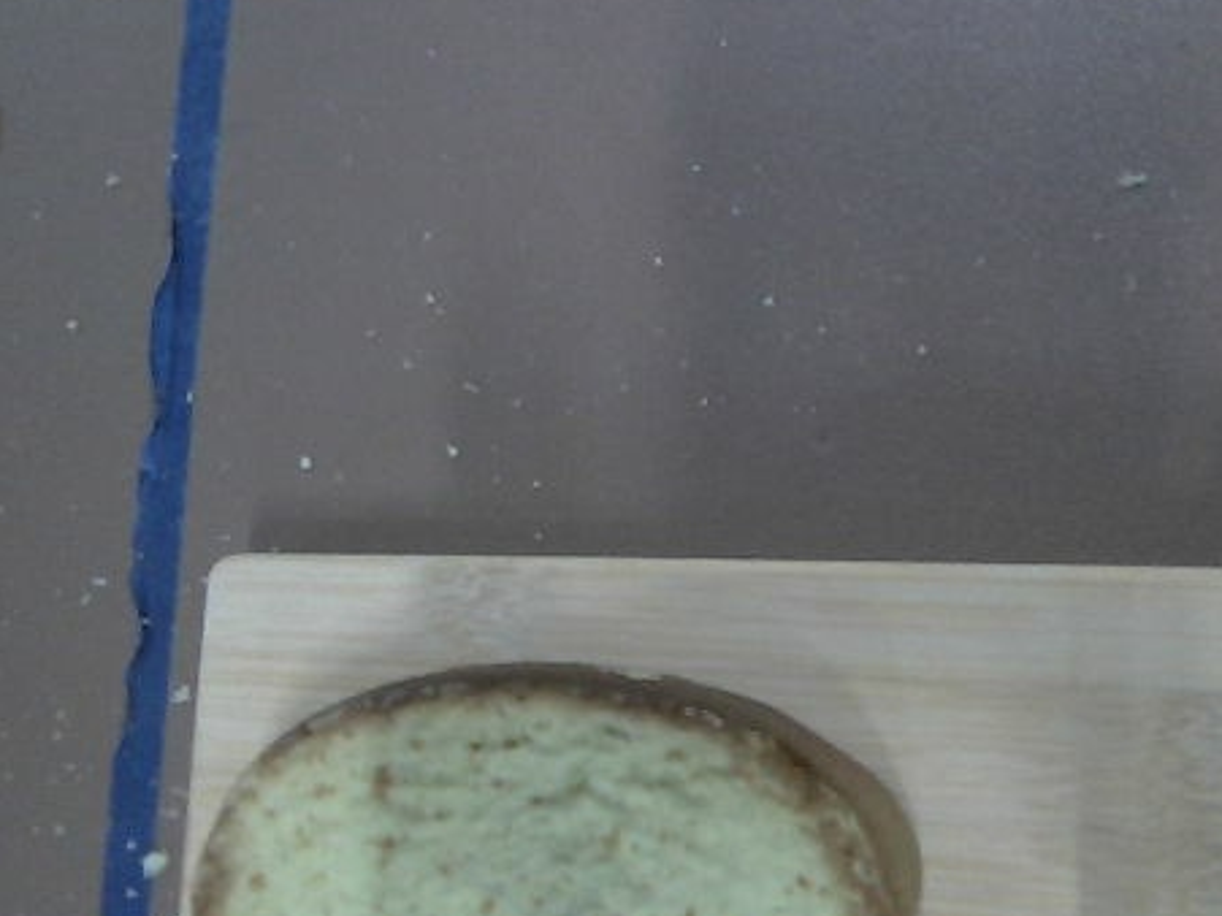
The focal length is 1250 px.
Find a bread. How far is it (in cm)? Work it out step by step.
Location: (635, 882)
Edges: (199, 875), (919, 875)
Size in the image = 919 − 199 = 720 px
Real size ≈ 10.3 cm
Depth = focal length × real size / size in the image = 1250 × 10.3 / 720 = 17.9 cm
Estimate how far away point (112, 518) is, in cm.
23.4
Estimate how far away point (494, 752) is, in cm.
17.3
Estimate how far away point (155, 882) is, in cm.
22.2
